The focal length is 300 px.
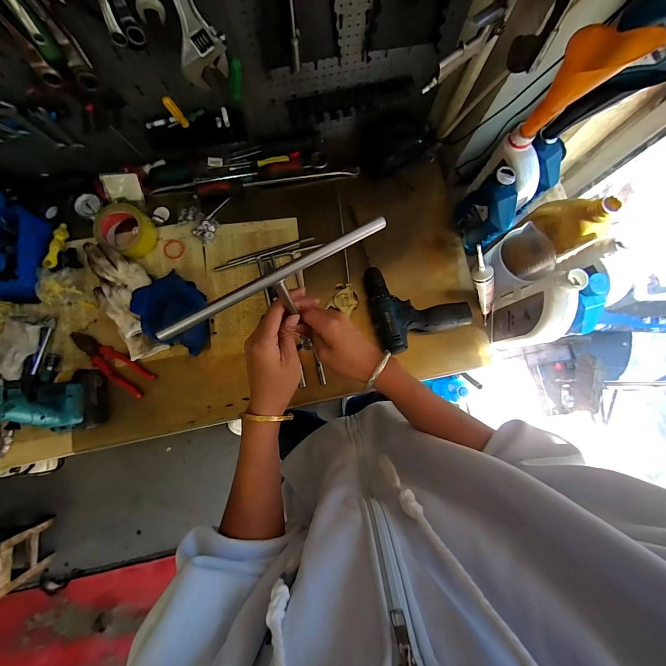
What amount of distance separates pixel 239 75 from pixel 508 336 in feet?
2.293

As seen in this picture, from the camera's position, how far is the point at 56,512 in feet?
4.198

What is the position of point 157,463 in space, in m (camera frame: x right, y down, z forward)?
(-0.798, 0.592, 1.366)

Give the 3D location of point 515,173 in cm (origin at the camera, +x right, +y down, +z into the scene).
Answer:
(34.5, -30.2, 56.8)

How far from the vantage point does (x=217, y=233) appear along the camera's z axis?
2.206 ft

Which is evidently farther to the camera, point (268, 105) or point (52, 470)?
point (52, 470)

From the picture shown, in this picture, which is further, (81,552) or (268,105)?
(81,552)

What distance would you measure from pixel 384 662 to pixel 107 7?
0.704m

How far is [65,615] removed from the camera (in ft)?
4.069

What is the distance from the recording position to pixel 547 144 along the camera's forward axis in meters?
0.568

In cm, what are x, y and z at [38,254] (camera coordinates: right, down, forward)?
(-60.5, -16.1, 61.7)

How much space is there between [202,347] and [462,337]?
0.558 m

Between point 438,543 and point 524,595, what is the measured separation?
58 mm

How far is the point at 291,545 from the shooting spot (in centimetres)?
31.9

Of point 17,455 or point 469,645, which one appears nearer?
point 469,645

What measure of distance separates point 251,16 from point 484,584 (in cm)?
74.1

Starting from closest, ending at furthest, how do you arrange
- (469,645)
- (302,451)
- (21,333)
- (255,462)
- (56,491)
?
(469,645)
(255,462)
(302,451)
(21,333)
(56,491)

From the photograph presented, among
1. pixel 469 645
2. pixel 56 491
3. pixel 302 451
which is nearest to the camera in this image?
pixel 469 645

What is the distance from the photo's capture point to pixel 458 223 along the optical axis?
69.1cm

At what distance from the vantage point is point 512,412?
1.617 meters

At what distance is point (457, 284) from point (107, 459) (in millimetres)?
1577

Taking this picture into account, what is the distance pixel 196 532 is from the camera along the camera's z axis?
0.333 metres

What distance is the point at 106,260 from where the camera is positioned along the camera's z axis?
23.70 inches
